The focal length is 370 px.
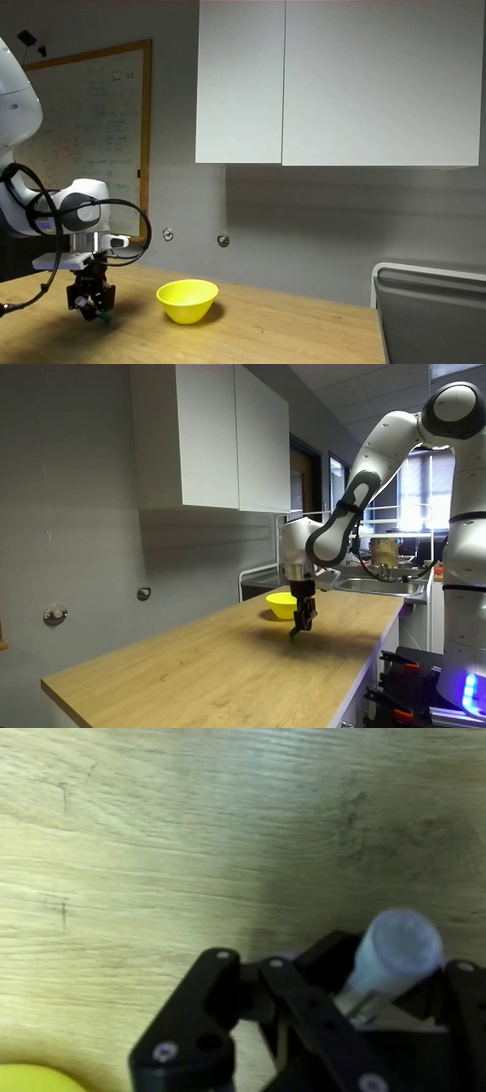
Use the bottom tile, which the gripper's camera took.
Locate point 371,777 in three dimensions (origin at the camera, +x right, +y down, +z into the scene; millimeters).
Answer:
(59, -61, 166)

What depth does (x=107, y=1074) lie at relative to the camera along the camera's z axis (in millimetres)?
241

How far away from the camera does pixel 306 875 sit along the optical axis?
184mm

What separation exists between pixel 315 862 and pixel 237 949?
0.06 metres

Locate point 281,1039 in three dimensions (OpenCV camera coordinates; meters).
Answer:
(0.011, 0.038, 0.108)

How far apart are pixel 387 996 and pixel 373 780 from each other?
0.10 m

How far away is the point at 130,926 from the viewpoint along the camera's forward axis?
209 millimetres

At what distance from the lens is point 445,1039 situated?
8.1 cm

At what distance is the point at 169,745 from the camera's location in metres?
0.18

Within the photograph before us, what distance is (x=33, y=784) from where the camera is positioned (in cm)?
19.5

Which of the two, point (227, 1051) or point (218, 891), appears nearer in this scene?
point (227, 1051)

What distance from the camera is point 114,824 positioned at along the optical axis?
194mm

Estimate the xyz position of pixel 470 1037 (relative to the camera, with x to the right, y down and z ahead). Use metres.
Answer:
(0.051, 0.029, 0.080)

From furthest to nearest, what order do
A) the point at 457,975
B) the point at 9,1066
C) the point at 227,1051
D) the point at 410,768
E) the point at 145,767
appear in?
1. the point at 9,1066
2. the point at 145,767
3. the point at 410,768
4. the point at 457,975
5. the point at 227,1051

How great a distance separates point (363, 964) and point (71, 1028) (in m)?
0.19

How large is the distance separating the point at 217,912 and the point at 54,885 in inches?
3.58

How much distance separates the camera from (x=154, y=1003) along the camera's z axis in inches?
8.72

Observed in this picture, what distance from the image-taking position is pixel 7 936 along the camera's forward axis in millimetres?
225

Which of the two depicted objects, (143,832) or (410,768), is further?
(143,832)

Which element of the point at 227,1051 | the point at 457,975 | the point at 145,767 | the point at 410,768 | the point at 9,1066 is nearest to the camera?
the point at 227,1051

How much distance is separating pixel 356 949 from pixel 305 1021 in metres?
0.07

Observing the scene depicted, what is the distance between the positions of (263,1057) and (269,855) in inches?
4.61
